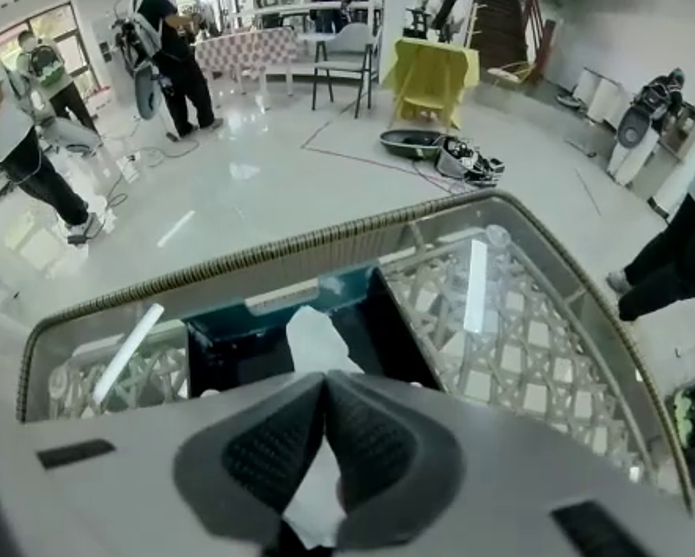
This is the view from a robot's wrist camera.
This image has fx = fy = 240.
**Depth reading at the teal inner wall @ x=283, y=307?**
0.5 ft

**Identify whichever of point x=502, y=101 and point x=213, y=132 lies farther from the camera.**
Point x=502, y=101

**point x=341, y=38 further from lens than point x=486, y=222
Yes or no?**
Yes

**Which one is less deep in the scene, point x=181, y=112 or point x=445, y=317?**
Point x=445, y=317

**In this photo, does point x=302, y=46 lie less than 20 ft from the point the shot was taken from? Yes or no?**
Yes

